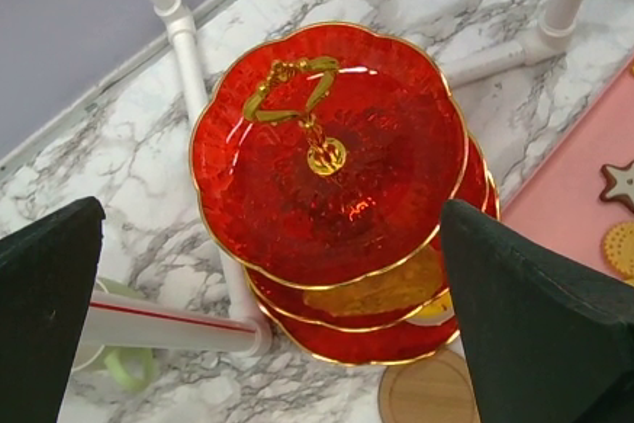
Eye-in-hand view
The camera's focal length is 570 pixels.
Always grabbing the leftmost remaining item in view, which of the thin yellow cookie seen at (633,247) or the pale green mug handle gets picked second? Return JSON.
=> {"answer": "the thin yellow cookie"}
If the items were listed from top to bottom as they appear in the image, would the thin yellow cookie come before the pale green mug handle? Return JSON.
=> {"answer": "yes"}
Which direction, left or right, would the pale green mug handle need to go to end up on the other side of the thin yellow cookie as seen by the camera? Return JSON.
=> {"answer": "right"}
